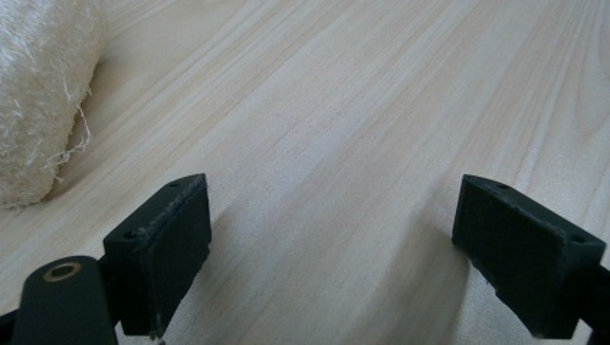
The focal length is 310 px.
- How far into the scene is pixel <433, 145>, counting from the camera? (Unit: inches)
- roughly 4.8 inches
- Pixel <423, 130>: more than 9 inches from the lens or not? Return a boolean.
- false
- distance camera pixel <123, 191>
(Unit: inches)
- roughly 4.4 inches
- Guess how far pixel <258, 216> is from the lens. (Unit: inches)
- roughly 4.2 inches
